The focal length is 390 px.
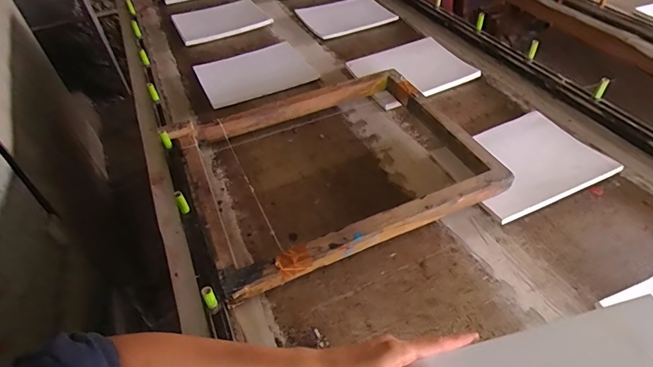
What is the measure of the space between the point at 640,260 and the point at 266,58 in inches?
35.62

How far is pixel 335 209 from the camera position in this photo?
27.21 inches

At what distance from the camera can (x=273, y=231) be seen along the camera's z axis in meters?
0.658

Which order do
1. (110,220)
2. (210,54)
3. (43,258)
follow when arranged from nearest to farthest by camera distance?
(43,258) → (210,54) → (110,220)

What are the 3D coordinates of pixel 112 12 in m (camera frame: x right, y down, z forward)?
(-1.128, -0.904, 2.066)

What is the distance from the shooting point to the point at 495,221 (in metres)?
0.647

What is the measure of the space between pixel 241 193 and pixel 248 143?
0.136 m

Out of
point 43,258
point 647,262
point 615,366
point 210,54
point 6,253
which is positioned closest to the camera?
point 615,366

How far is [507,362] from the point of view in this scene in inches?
13.79

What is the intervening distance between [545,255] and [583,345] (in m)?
0.286

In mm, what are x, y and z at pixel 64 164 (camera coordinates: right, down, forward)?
(-899, -64, 1344)

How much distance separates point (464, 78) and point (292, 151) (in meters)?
0.473

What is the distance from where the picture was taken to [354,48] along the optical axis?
3.828 feet

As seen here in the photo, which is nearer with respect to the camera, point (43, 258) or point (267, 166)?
point (267, 166)

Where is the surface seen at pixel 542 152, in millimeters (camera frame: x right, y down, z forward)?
(409, -59, 740)

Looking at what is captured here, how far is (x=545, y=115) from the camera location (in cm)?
85.1

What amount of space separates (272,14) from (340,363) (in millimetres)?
1205

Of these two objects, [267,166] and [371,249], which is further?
[267,166]

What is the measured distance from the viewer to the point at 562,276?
576 mm

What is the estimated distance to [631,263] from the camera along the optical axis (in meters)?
0.582

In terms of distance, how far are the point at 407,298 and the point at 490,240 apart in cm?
17.4

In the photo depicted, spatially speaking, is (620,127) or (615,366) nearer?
(615,366)

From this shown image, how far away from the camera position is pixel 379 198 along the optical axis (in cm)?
69.7
